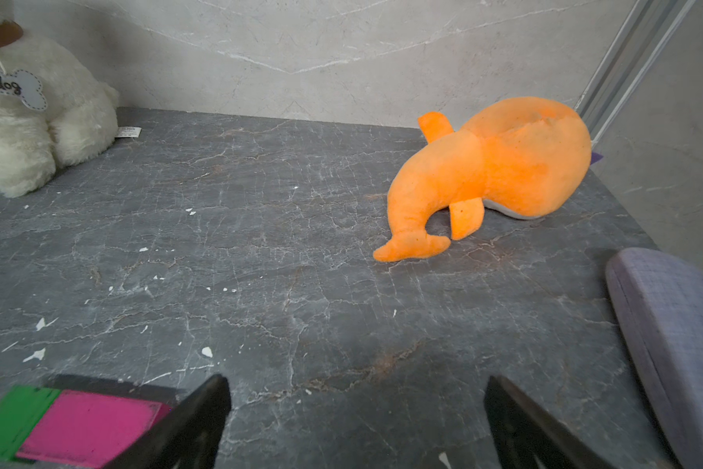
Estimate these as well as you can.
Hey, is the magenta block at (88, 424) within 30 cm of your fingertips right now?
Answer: yep
